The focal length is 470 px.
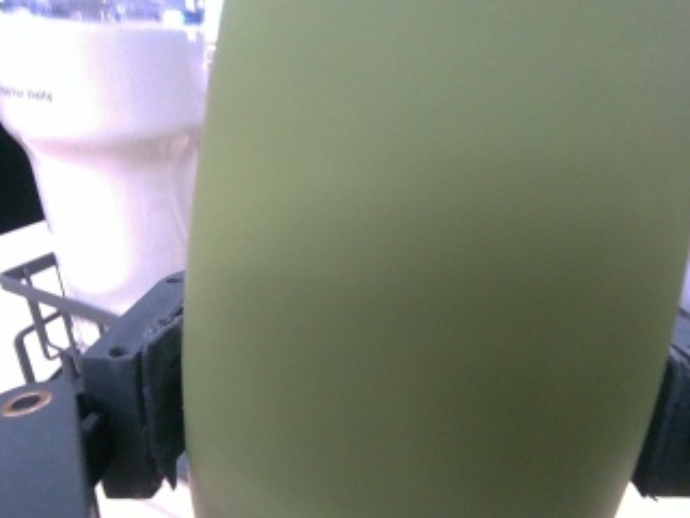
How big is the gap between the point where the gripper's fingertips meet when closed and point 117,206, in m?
0.169

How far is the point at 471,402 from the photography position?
0.184 ft

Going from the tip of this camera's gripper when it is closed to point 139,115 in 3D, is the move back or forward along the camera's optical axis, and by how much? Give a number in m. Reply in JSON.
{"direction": "forward", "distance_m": 0.096}

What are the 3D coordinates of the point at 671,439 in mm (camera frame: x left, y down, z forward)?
(-51, 28, 73)

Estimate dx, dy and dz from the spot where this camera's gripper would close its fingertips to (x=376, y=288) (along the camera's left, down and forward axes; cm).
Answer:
(0.5, -0.3, -5.9)

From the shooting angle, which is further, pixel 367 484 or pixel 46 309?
pixel 46 309

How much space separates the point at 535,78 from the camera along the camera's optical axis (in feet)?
0.157

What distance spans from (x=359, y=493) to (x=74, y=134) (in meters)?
0.203

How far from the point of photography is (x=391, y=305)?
5.3 cm

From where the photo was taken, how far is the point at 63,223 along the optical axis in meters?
0.233

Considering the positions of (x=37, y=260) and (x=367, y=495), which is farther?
(x=37, y=260)

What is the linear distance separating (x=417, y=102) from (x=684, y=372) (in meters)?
0.059

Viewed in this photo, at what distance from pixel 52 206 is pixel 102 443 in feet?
0.665

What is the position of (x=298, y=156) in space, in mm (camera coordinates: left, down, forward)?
(5, -11, 52)

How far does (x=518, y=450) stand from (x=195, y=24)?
0.758ft

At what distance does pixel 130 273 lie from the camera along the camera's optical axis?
24.6 centimetres

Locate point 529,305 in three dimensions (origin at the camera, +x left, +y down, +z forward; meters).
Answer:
(-0.021, 0.005, 0.053)

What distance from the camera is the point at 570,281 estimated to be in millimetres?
52

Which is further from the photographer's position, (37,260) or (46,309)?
(46,309)

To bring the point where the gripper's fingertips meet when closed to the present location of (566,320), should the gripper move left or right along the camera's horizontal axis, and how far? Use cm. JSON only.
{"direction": "right", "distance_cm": 1.7}

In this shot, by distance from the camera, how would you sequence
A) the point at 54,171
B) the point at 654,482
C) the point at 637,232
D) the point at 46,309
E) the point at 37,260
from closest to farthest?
the point at 637,232 → the point at 654,482 → the point at 54,171 → the point at 37,260 → the point at 46,309

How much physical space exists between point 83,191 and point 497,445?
0.224 m

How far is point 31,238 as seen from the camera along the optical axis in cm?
54.7

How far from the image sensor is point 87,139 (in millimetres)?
204

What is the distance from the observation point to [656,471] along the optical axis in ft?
0.246

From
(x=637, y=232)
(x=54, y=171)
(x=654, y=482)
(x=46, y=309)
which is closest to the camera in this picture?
(x=637, y=232)

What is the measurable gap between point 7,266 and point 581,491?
0.569 meters
